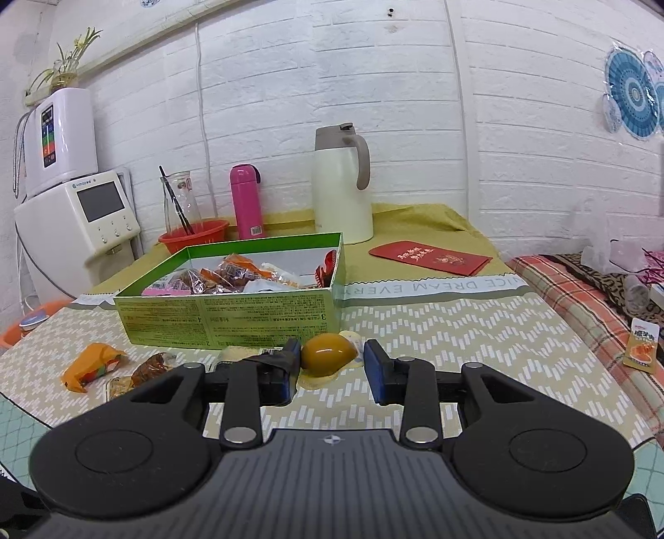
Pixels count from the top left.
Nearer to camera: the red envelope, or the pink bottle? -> red envelope
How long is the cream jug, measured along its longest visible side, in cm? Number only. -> 26.2
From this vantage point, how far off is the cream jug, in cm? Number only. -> 64.5
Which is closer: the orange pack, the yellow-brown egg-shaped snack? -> yellow-brown egg-shaped snack
